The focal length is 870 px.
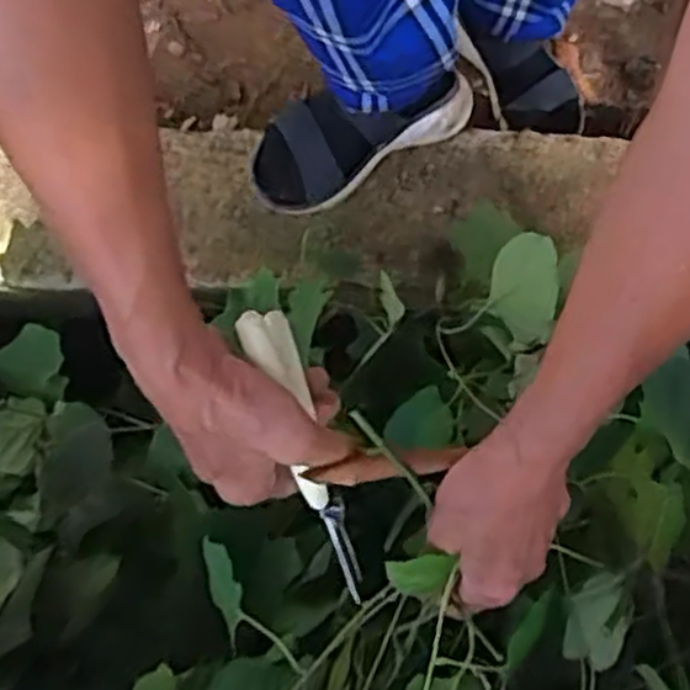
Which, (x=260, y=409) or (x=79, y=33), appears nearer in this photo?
(x=79, y=33)

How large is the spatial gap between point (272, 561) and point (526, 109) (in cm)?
59.2

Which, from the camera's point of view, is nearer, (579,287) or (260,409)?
(579,287)

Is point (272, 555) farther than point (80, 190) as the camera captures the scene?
Yes

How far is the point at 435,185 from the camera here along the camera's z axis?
86.8 centimetres

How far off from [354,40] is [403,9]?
0.159 ft

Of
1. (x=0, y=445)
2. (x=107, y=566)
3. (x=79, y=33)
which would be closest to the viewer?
(x=79, y=33)

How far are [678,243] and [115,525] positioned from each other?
60.9 cm

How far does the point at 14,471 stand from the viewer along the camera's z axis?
864 mm

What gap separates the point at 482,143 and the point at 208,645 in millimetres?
516

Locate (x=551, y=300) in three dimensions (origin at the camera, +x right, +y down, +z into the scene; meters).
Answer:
(0.118, -0.026, 0.481)

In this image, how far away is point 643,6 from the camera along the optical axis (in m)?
0.995

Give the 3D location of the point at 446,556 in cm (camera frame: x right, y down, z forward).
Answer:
(5.1, 10.0, 42.6)

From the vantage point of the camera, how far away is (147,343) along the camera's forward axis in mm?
369

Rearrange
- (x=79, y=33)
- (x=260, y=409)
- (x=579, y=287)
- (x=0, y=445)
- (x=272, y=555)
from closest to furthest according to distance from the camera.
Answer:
(x=79, y=33), (x=579, y=287), (x=260, y=409), (x=272, y=555), (x=0, y=445)

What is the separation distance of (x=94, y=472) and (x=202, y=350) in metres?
0.422

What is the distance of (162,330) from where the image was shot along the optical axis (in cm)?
36.6

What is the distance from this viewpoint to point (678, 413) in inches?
19.46

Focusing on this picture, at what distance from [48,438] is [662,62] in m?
0.785

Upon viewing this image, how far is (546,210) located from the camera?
0.844 m

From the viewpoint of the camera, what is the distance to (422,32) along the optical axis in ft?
2.183

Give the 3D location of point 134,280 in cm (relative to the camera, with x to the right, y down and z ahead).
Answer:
(-7.8, -2.6, 35.1)

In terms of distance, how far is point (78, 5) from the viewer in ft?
0.957
